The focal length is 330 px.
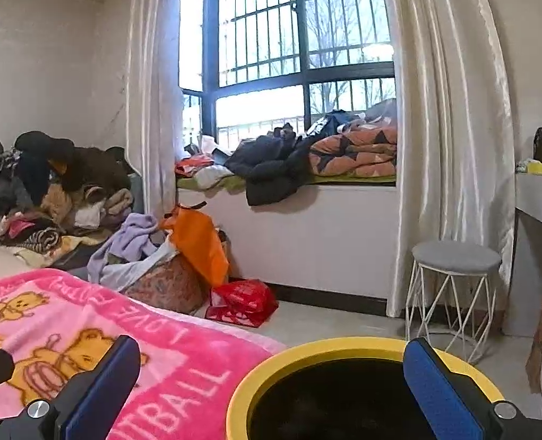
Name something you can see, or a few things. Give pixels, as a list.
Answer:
- stool (455, 290)

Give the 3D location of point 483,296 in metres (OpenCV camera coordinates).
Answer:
(0.787, 0.266, 0.992)

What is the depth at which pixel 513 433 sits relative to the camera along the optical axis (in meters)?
0.05

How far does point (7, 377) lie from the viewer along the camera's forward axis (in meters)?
0.13

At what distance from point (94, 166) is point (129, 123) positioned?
375mm

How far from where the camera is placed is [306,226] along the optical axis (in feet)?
5.45

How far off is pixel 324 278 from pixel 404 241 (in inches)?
22.49

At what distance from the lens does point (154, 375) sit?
0.36 metres

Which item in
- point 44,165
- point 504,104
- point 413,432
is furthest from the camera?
point 44,165

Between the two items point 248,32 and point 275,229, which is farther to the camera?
point 248,32

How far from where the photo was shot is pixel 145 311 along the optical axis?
528mm

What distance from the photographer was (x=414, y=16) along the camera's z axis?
108.2cm

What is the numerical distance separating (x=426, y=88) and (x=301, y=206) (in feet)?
2.75

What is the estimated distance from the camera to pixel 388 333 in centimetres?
134.4

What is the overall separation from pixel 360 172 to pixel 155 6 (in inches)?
68.93

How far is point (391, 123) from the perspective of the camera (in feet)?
4.70

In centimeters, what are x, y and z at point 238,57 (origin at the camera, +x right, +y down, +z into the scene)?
(-27.9, -142.6, 258.4)
